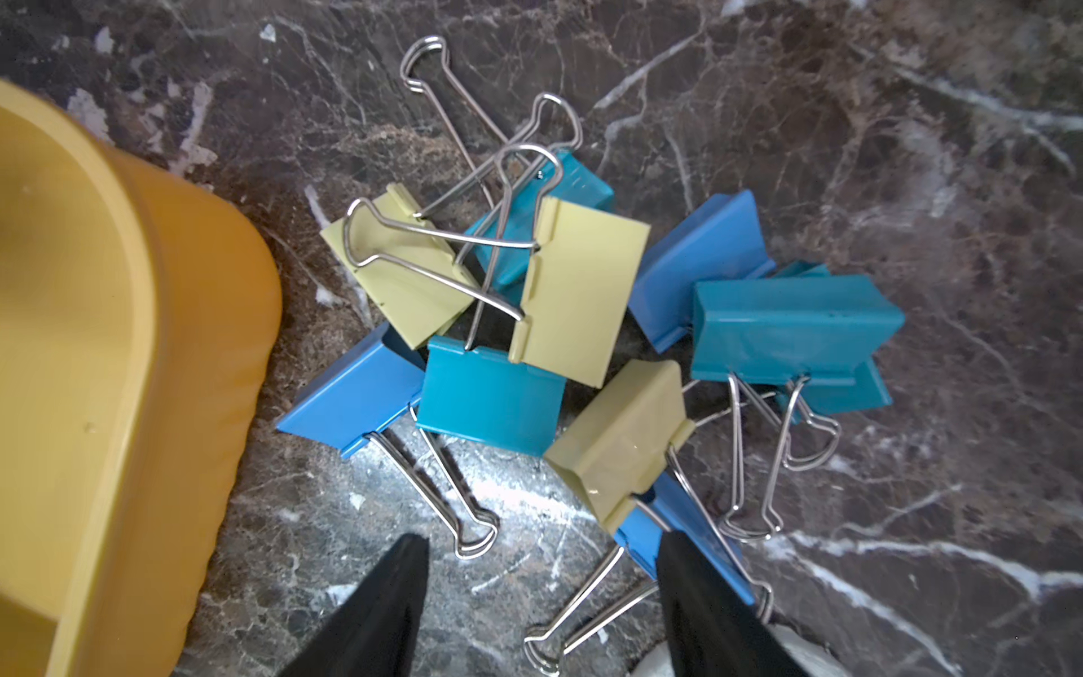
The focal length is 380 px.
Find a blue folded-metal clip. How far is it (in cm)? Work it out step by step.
Pixel: (491, 400)
Edge pixels: (424, 381), (558, 413)
Apparent size = sqrt((558 - 424)^2 + (413 - 381)^2) = 138 px
Physical size: about 4.9 cm
Distance = focal length * physical size / apparent size = 380 * 4.9 / 138 = 13.5 cm
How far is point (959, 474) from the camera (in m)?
0.15
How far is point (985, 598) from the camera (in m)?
0.15
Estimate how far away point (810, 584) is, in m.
0.16
